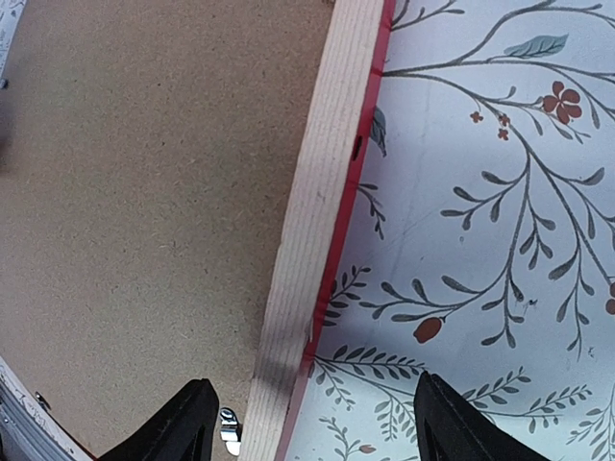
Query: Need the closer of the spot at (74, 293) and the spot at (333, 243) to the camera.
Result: The spot at (333, 243).
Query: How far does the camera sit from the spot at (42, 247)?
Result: 0.167 m.
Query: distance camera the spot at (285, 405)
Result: 0.104 m.
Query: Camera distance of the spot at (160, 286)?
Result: 0.131 m.
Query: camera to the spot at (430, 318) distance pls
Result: 0.105 m.
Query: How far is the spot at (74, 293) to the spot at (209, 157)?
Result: 0.122 m.
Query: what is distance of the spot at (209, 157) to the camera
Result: 0.120 m.
